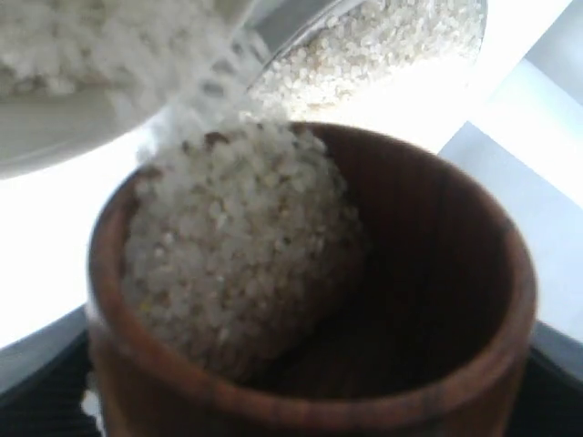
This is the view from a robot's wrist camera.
Estimate depth: pixel 168,79. [inches] Leave out the unit. Answer: 4.2
how far between the bowl at 45,136 and the cup at 437,273
[inches] Leave out the unit. Answer: 3.7
How much distance separates the camera from the bowl at 45,136? [inches] Leave out the unit. Answer: 3.9
what's the real distance pixel 25,96 to pixel 566,398
[inches] Leave out the unit. Answer: 4.6
From where this photo was taken, how far away is the cup at 437,273? [inches] Leave out the unit. Answer: 4.1
Based on this photo, what's the distance between pixel 168,79 and pixel 155,354? [inches] Leave out the unit. Answer: 2.7
For my depth test, please say which of pixel 534,136 and pixel 155,354 is the farther object. Answer: pixel 534,136
